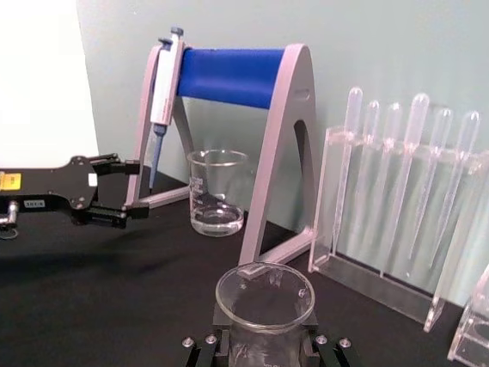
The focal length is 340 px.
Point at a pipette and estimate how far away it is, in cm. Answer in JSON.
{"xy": [356, 94], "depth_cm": 35.4}
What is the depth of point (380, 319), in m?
0.36
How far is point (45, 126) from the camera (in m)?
0.91
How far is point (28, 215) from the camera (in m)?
0.56
